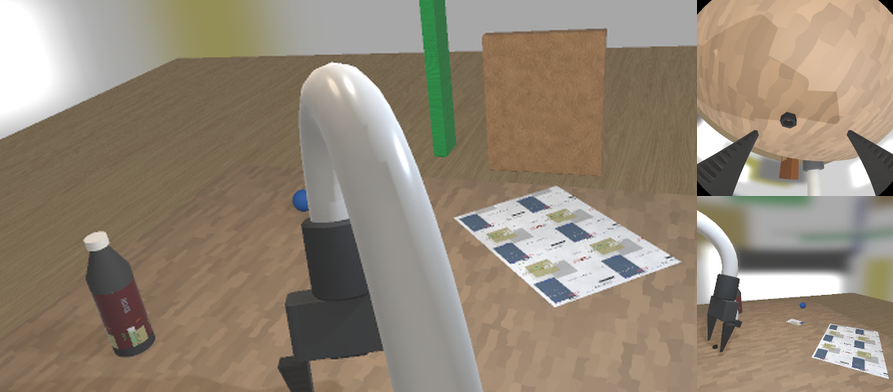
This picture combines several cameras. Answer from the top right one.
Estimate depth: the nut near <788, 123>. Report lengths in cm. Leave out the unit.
8.8

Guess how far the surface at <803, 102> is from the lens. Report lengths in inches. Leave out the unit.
3.0

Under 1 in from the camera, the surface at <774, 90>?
No.

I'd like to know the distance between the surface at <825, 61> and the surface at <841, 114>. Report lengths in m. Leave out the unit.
0.065

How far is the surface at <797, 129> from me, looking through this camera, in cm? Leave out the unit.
10.0

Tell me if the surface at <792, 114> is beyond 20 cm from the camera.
No.

